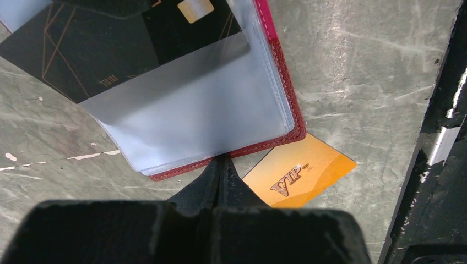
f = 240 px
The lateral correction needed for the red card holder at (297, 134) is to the right.
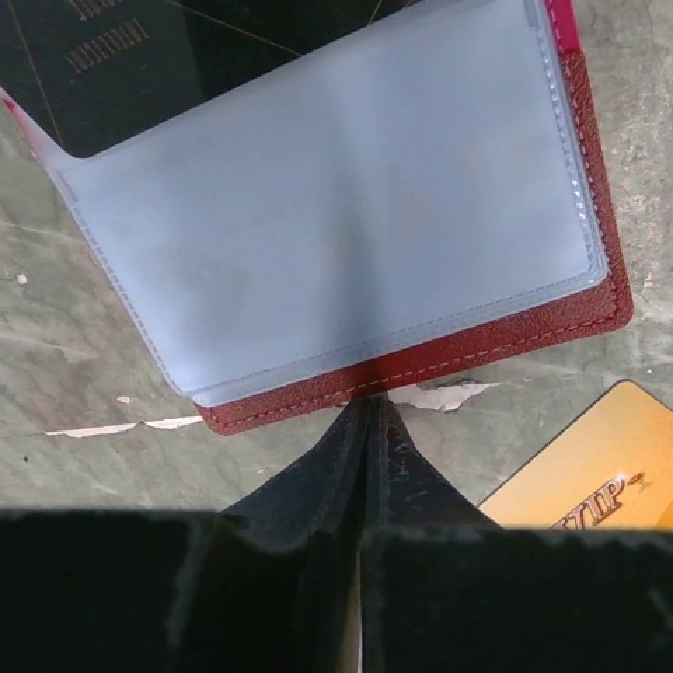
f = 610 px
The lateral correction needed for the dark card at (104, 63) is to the left.
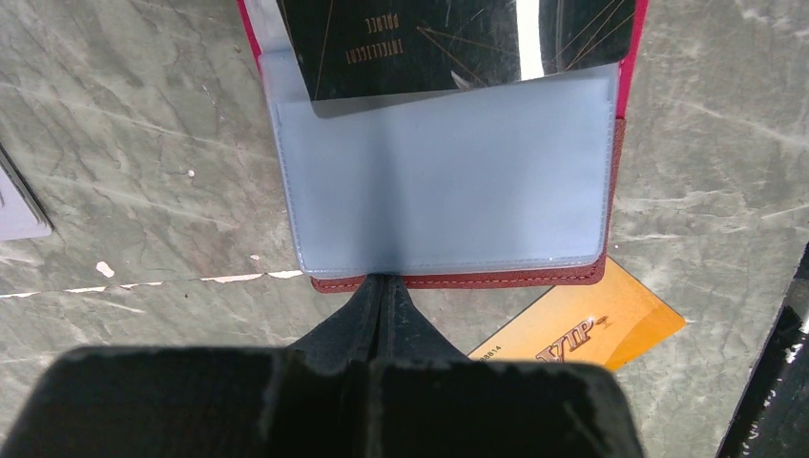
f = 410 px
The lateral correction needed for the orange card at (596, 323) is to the right.
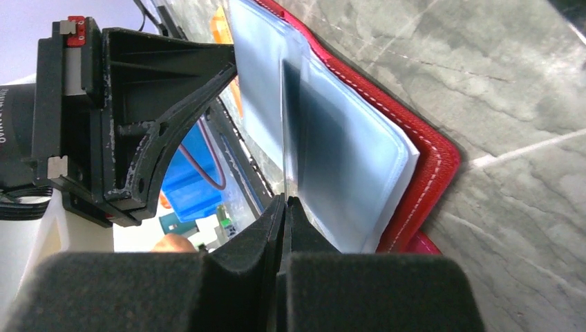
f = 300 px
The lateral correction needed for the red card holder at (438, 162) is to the right.
